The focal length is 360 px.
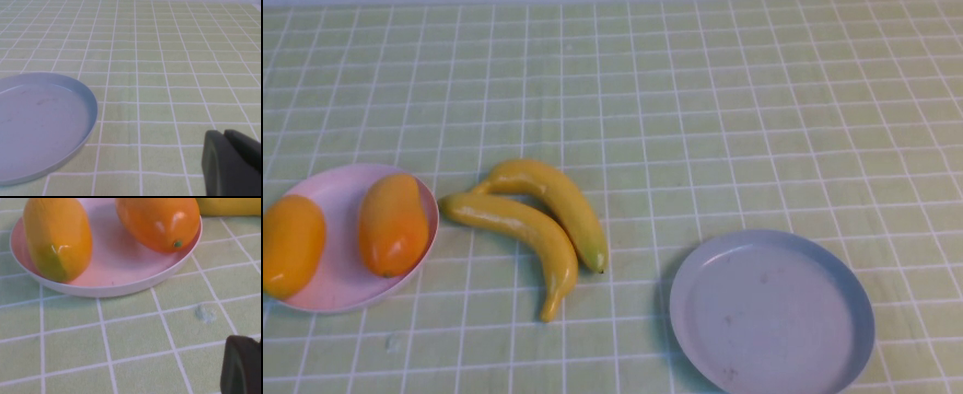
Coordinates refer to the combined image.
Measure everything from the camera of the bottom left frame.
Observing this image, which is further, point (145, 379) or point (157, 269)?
point (157, 269)

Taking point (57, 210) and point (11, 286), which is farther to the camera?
point (11, 286)

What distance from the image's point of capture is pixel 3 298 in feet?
1.094

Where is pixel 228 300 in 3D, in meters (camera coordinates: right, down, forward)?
(0.083, 0.004, 0.315)

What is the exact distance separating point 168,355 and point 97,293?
8.2cm

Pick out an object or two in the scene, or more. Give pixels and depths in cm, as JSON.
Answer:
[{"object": "fruits", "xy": [58, 234], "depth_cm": 29.0}, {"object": "pink plate", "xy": [105, 252], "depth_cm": 37.2}]

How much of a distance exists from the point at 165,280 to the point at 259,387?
10.20 inches

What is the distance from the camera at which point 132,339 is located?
29.0cm

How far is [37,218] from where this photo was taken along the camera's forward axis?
0.305 meters

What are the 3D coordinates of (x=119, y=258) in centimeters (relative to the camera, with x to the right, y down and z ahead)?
(-1.1, -3.8, 36.3)

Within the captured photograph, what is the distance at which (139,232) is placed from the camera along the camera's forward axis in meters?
0.343

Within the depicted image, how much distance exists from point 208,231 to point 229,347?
30.0cm

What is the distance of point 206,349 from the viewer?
0.916ft

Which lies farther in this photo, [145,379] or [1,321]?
[1,321]

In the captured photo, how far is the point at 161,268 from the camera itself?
0.347 metres

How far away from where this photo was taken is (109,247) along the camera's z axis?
0.377 m

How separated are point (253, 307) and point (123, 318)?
108 mm

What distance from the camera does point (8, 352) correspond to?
287 mm
